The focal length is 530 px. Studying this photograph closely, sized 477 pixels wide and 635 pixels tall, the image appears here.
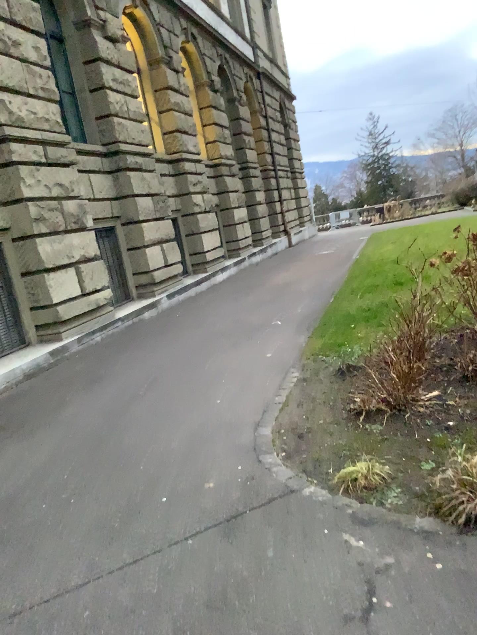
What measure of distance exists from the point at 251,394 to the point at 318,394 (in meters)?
0.65

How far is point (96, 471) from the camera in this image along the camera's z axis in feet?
12.0

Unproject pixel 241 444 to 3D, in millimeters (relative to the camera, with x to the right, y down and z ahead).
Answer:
(26, 940, 3717)

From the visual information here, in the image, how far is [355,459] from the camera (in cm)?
317

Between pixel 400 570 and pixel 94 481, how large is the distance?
82.6 inches

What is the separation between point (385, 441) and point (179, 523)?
4.49ft

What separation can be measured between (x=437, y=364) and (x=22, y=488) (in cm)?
304

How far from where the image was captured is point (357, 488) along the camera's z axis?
9.33 ft

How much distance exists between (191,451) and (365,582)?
5.89 feet

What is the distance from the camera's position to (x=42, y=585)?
248 cm

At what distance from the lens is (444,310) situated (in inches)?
167

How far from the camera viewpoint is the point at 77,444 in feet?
13.8

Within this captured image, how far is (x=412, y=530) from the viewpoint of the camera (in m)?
2.41

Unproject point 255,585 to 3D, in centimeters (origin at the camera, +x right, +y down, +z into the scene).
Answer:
(8, 116, 223)

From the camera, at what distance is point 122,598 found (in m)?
2.31

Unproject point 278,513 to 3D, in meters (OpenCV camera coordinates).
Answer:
(0.21, 1.05, 2.74)

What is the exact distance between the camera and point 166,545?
2627 mm
